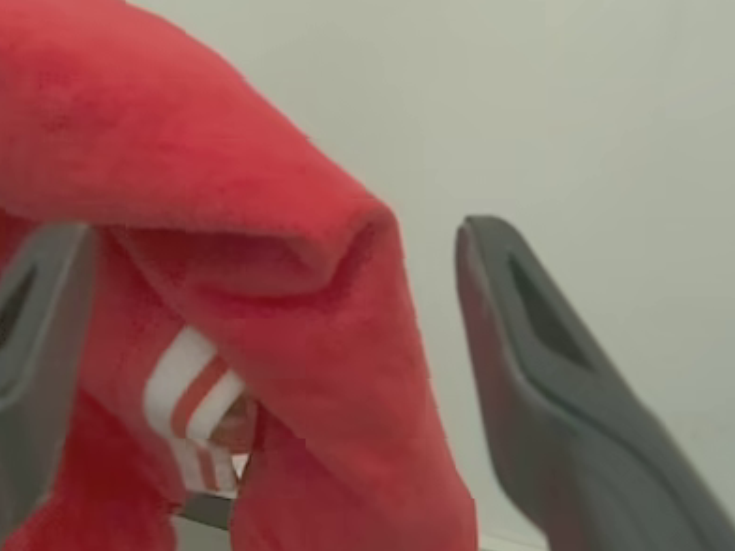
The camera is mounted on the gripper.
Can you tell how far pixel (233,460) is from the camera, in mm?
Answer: 181 mm
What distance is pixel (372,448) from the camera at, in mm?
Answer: 166 mm
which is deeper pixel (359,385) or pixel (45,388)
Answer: pixel (359,385)
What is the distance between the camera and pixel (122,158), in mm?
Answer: 121 mm
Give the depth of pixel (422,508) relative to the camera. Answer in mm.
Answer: 178 mm
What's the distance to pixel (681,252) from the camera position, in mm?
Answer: 572 mm
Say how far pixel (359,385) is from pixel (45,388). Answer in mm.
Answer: 70 mm
